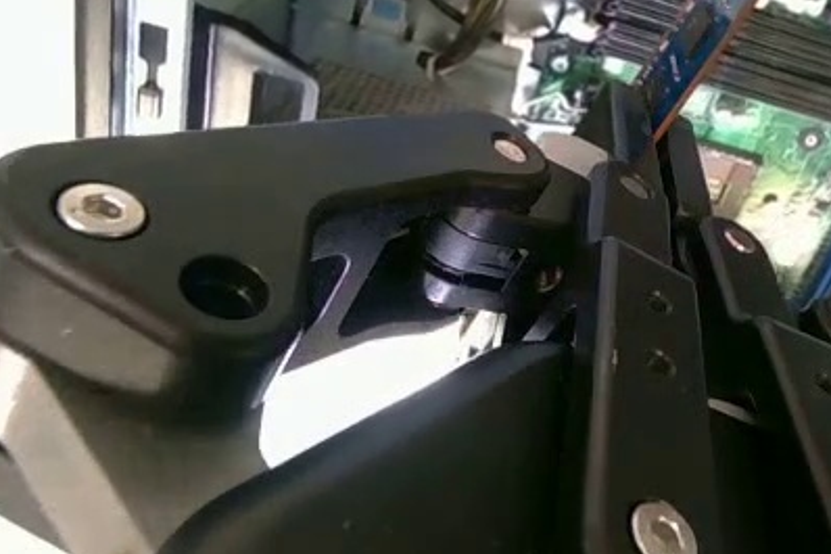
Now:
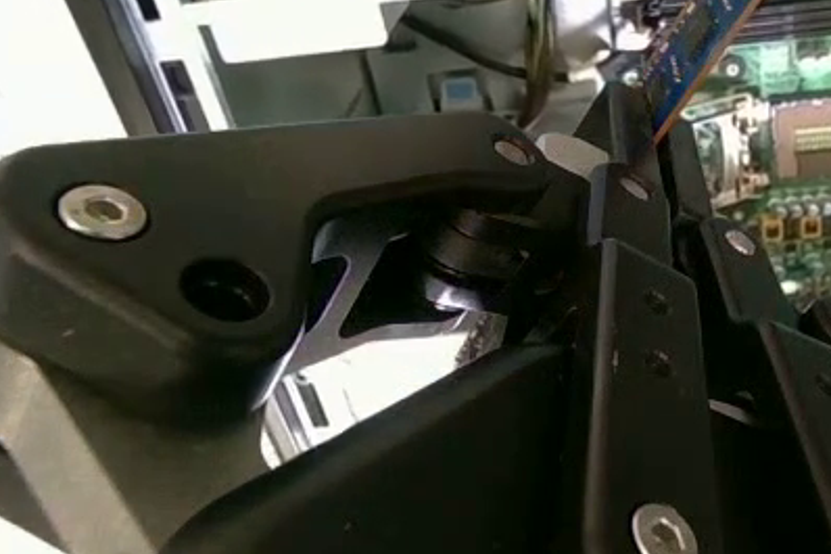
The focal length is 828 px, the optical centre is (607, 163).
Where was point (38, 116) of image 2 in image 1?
out of view
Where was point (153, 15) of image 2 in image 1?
out of view
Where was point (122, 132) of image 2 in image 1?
out of view
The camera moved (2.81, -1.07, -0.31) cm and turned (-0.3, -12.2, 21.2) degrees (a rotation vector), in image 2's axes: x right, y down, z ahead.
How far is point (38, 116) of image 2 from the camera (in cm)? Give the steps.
Match in image 1: out of view, so can't triangulate
Depth by eye ≈ 37.2 cm
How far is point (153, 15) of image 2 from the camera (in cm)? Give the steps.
Match in image 1: out of view, so can't triangulate
Depth by eye ≈ 18.2 cm
